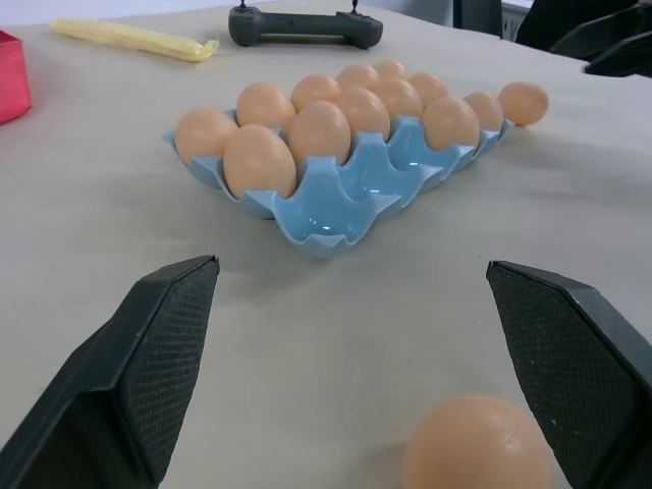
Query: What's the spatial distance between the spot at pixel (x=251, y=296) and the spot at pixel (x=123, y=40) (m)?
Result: 0.469 m
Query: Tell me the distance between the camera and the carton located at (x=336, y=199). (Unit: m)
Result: 0.209 m
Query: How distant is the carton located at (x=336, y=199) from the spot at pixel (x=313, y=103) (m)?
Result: 0.063 m
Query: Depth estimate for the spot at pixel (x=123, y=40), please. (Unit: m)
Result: 0.494 m
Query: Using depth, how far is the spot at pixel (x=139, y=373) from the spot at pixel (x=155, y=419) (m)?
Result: 0.010 m
